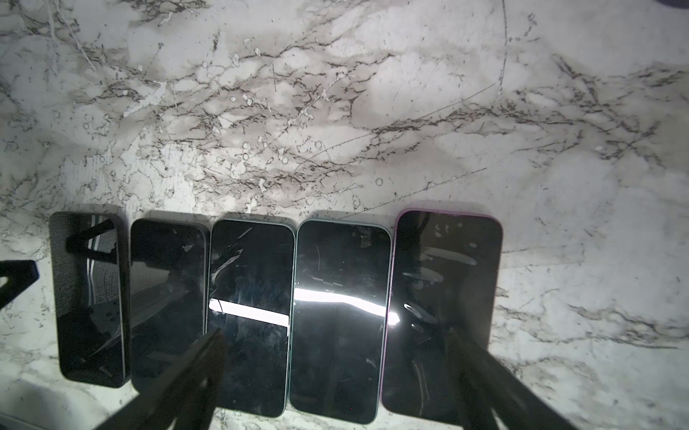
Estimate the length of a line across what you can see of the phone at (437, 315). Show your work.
Real span ≈ 6.9 cm
Opposite edges: (389, 309), (490, 322)
Span in the image = sqrt((490 - 389)^2 + (322 - 309)^2) = 102 px
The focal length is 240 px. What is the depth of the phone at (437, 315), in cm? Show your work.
Depth = focal length * real span / span in the image = 240 * 6.9 / 102 = 16.2 cm
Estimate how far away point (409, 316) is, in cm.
17.5
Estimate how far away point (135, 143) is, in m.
0.207
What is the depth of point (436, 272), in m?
0.170
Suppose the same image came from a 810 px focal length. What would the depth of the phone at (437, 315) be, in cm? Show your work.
Depth = focal length * real span / span in the image = 810 * 6.9 / 102 = 54.8 cm
